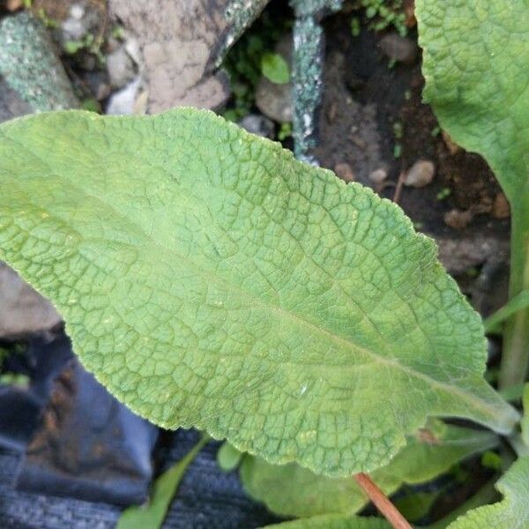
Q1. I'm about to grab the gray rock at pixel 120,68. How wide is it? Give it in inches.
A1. 0.6 in

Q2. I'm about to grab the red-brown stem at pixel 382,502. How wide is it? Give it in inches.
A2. 0.2 in

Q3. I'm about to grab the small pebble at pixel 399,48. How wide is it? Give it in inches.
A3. 0.5 in

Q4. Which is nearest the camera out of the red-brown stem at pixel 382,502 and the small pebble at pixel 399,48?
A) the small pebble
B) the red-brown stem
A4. B

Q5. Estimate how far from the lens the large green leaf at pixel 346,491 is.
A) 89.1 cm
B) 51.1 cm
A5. B

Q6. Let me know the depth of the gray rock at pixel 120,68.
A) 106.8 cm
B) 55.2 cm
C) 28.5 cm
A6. B

